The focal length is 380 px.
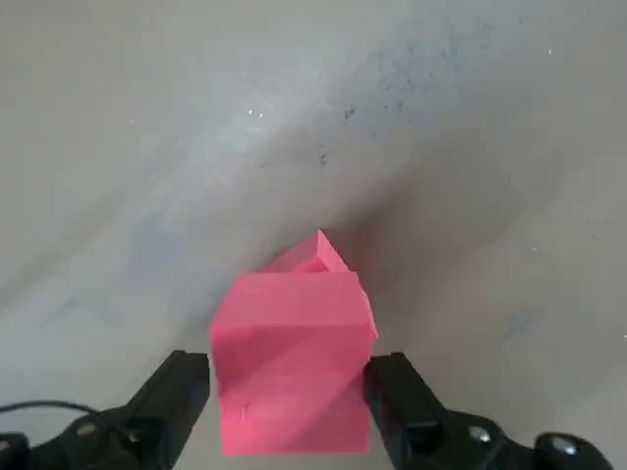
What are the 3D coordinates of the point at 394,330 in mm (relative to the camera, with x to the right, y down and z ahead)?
(56, 66, 271)

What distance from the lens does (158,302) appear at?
26.5cm

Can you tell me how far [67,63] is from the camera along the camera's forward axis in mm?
230

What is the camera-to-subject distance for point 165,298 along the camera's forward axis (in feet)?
0.867

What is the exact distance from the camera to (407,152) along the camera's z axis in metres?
0.244

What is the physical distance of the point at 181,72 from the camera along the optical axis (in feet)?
0.762

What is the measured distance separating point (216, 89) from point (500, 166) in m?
0.189

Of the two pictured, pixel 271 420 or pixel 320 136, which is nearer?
pixel 271 420

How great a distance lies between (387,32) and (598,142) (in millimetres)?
154

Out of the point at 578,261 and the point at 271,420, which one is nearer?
the point at 271,420

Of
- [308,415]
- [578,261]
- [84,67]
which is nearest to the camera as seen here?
[308,415]

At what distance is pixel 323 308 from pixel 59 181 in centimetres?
20.8

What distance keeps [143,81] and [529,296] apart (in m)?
0.295

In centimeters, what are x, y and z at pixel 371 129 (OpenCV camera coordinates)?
(3.5, -7.0, 24.1)

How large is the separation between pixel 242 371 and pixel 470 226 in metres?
0.185

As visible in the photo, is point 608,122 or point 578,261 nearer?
point 608,122

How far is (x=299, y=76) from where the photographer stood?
0.767 feet

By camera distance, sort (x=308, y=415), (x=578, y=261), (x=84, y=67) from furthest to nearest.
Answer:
1. (x=578, y=261)
2. (x=84, y=67)
3. (x=308, y=415)

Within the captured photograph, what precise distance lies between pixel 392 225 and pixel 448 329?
0.287 feet

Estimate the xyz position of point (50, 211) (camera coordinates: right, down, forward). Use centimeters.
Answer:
(-17.7, -1.9, 25.0)

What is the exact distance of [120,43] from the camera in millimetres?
228

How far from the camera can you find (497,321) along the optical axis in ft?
0.888

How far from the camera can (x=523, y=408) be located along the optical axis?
28.6 cm
